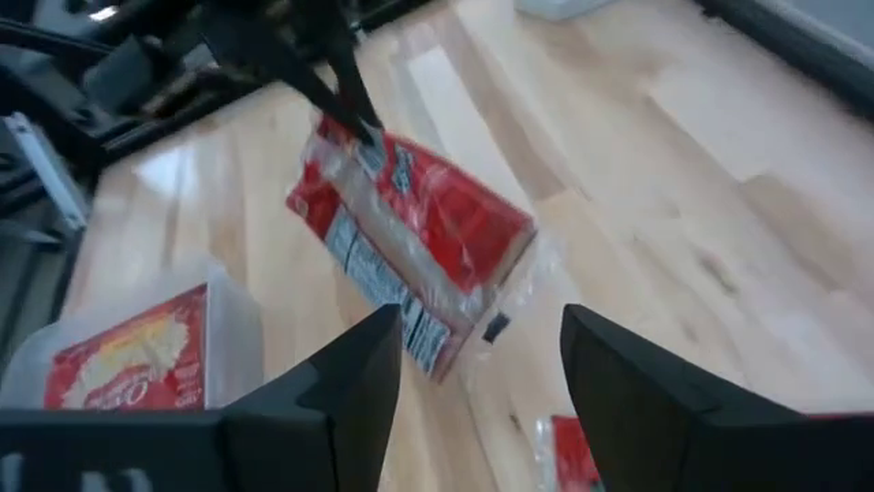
* **required fingertip move to reach the popcorn bag seen at <156, 350>:** Left: 223 mm / down: 131 mm / forward: 184 mm.
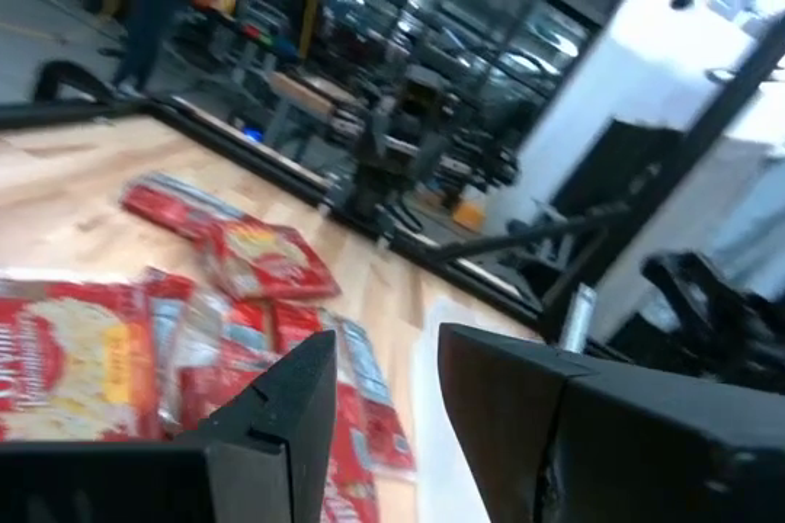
* **required fingertip move to reach the popcorn bag seen at <48, 372>:** Left: 168 mm / down: 84 mm / forward: 119 mm.
